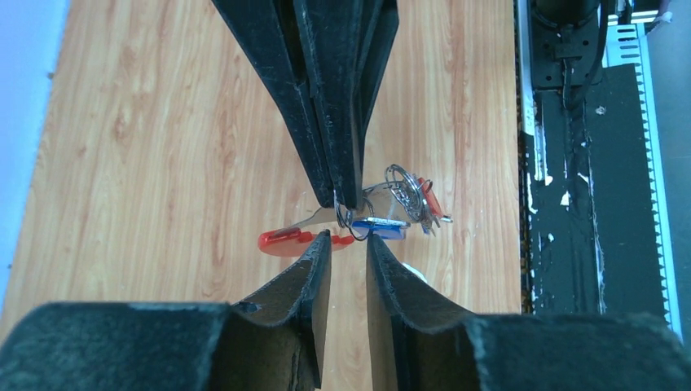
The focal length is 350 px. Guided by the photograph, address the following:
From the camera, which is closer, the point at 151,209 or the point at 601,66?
the point at 601,66

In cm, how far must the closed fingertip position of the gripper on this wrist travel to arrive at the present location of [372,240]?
1.9

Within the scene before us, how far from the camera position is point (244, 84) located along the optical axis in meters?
0.492

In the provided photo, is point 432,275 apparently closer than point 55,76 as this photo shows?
Yes

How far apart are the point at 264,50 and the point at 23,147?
0.685 metres

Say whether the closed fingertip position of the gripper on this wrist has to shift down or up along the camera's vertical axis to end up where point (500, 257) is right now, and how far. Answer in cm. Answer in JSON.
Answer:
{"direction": "down", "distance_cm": 4.7}

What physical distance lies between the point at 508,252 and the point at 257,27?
364 millimetres

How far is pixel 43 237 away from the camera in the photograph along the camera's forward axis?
1.709 feet

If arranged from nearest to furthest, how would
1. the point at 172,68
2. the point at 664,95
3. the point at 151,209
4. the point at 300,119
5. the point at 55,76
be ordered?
1. the point at 300,119
2. the point at 664,95
3. the point at 151,209
4. the point at 172,68
5. the point at 55,76

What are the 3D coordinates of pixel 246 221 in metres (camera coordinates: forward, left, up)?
(0.453, 0.135, -0.029)

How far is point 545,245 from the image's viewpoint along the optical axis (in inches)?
14.68

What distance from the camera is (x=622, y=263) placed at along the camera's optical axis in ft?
1.153

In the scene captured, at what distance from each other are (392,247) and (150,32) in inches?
19.81

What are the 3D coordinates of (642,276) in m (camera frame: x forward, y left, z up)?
(0.346, -0.289, -0.077)

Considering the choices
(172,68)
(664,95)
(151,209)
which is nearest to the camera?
(664,95)

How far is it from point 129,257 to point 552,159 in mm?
552

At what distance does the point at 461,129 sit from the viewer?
0.415 meters

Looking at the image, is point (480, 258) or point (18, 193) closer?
point (480, 258)

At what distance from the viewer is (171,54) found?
0.531 m

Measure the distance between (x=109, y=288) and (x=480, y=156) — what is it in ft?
1.694

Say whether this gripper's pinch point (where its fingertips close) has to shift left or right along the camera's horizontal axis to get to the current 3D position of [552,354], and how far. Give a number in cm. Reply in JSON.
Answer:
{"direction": "right", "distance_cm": 2.0}

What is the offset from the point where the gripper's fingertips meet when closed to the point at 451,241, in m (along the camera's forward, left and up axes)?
(0.245, -0.112, -0.030)

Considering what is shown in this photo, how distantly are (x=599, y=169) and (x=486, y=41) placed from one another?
7.74 inches

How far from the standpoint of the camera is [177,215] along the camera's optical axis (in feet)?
1.565

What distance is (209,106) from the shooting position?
19.61 inches

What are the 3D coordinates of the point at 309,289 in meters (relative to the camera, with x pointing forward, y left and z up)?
(0.087, 0.010, -0.022)

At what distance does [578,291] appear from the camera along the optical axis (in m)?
0.357
